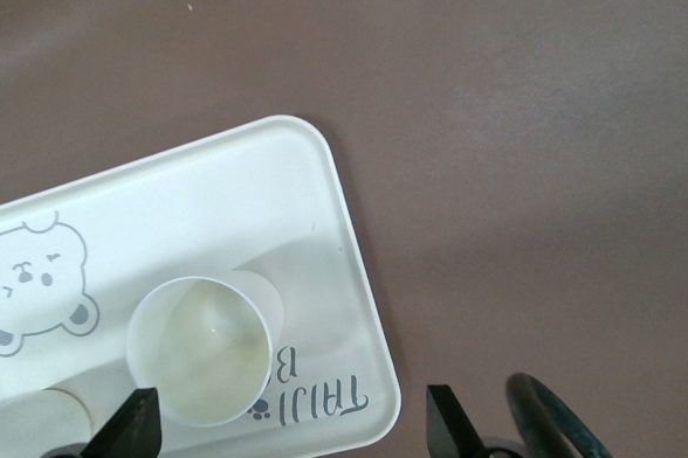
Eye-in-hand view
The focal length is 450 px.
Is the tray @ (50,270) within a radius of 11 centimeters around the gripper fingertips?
no

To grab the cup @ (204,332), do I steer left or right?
left

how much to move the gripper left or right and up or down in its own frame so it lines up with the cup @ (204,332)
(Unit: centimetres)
6.8 centimeters to the left; 2.8 centimeters down

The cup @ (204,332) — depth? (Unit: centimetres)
30.8 centimeters

